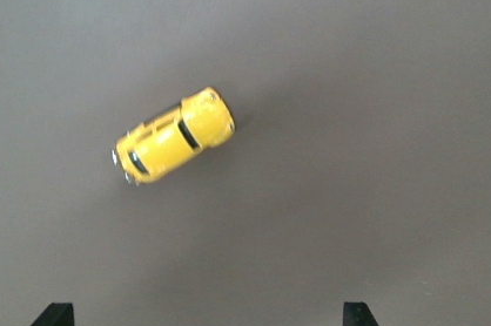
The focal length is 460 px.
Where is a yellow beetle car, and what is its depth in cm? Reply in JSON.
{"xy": [196, 124], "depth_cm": 38.0}
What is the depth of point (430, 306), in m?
0.490
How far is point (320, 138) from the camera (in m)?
0.428
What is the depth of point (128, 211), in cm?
43.3
